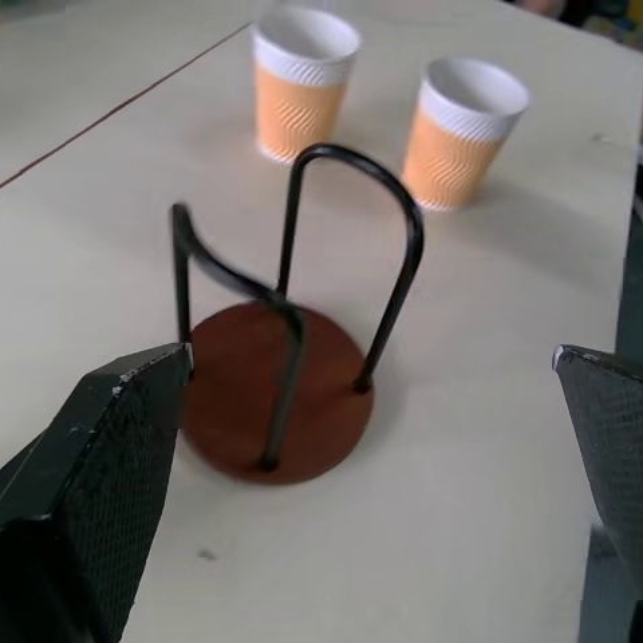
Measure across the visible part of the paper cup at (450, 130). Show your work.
True size: about 6.3 cm
Opposite edges: (417, 110), (495, 157)
Size in the image = sqrt((495 - 417)^2 + (157 - 110)^2) = 91 px
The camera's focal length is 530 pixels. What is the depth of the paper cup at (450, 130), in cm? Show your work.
Distance = focal length * true size / size in the image = 530 * 6.3 / 91 = 36.7 cm
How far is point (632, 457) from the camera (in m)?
0.078
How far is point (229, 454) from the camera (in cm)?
24.3
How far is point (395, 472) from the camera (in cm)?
26.0
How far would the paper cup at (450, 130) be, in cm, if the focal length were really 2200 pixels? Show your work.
Distance = focal length * true size / size in the image = 2200 * 6.3 / 91 = 152.3 cm
